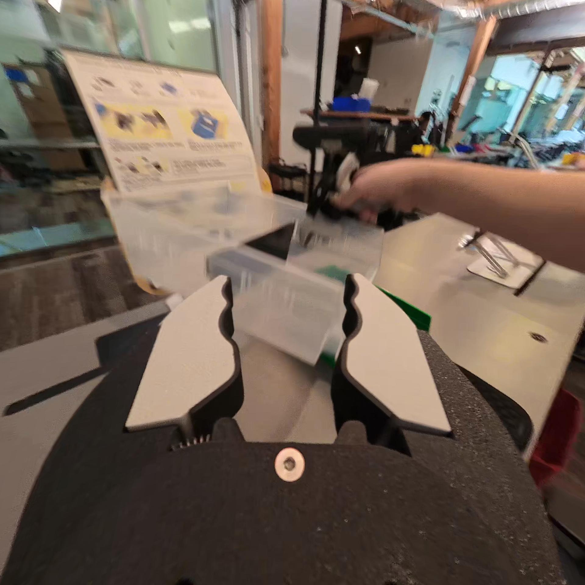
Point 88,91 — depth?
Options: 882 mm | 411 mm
411 mm
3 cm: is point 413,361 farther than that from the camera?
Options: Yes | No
Yes
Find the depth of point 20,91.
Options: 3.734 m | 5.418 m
3.734 m
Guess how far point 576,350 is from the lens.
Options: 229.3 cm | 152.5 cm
152.5 cm
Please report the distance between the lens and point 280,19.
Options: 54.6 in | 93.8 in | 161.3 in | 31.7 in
93.8 in
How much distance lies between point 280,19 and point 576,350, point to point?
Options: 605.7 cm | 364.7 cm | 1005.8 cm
364.7 cm
